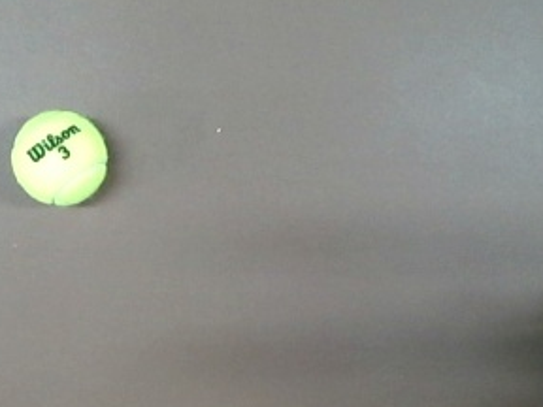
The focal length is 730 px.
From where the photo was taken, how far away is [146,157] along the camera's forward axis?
0.570 metres

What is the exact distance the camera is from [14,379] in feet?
1.833

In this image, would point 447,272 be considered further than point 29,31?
Yes

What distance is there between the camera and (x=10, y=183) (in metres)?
0.551

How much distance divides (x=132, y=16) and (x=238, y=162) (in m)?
0.136

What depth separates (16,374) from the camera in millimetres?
559

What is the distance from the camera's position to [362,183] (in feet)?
1.983

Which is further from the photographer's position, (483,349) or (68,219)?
(483,349)

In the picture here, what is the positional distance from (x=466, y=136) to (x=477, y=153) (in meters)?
0.017

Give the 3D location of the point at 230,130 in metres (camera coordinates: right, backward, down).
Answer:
(-0.033, -0.582, -0.055)

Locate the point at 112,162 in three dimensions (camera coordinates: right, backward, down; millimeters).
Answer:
(-124, -566, -31)

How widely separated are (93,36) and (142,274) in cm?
18.5

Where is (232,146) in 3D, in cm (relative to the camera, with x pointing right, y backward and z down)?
(-3.2, -58.3, -4.4)

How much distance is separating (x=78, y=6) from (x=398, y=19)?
24.6cm

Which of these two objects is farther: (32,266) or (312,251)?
(312,251)

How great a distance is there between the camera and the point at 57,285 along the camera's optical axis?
0.562m

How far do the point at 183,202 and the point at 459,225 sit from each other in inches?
8.87

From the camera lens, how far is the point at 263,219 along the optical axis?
0.591 meters

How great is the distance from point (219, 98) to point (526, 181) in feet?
0.851

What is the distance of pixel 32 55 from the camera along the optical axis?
21.68 inches

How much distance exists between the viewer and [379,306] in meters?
0.613
